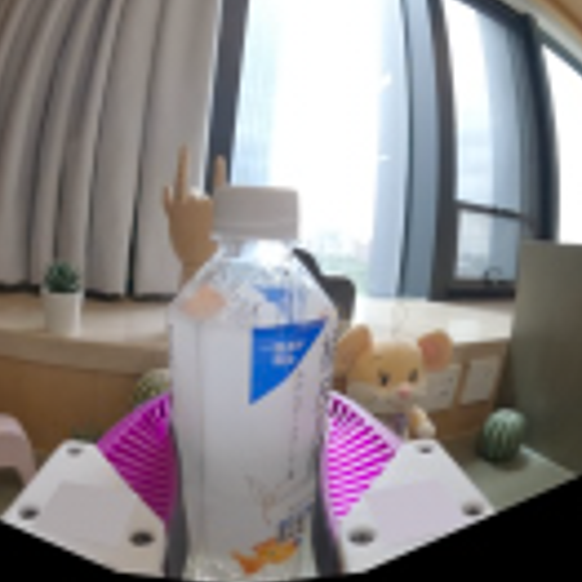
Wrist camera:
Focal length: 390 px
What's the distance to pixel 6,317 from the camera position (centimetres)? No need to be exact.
48cm
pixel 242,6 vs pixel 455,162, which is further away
pixel 455,162
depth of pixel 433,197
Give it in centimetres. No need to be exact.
121cm
